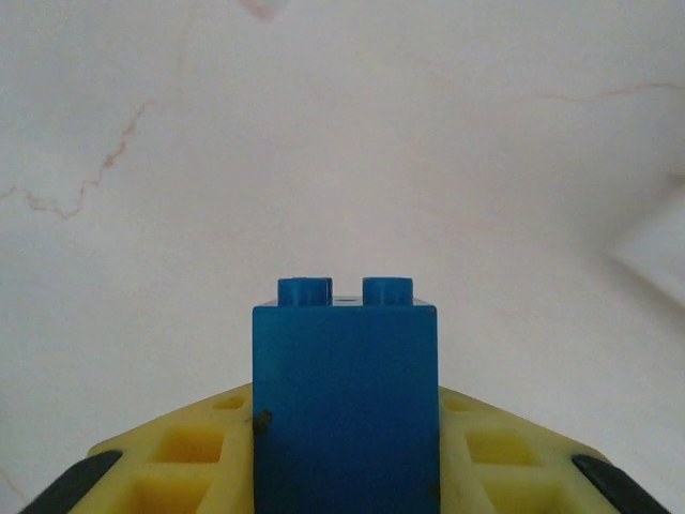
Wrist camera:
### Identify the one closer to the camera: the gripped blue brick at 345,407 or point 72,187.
the gripped blue brick at 345,407

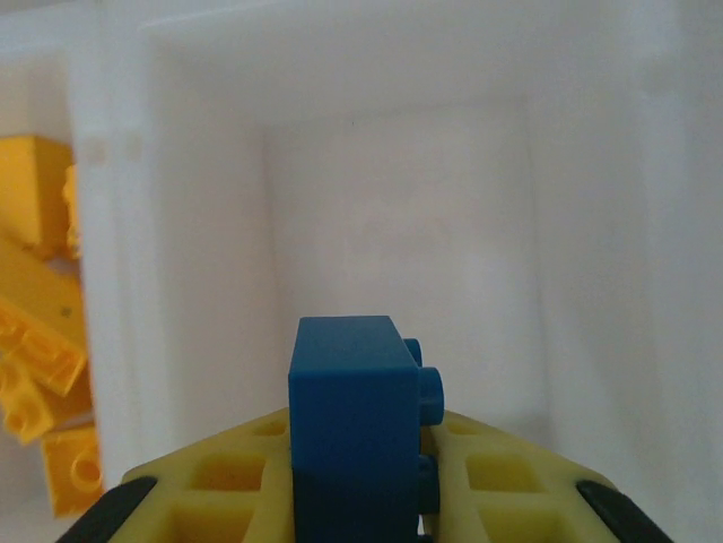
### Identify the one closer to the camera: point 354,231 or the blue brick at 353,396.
the blue brick at 353,396

